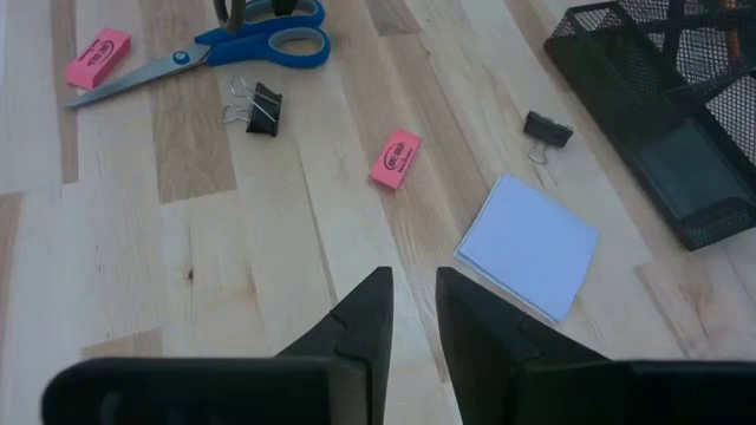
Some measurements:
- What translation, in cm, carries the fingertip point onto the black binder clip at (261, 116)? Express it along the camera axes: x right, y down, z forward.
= (-8.8, -8.3, 14.5)
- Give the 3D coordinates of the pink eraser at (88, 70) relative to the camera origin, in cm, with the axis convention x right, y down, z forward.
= (-19.5, -9.6, 25.6)
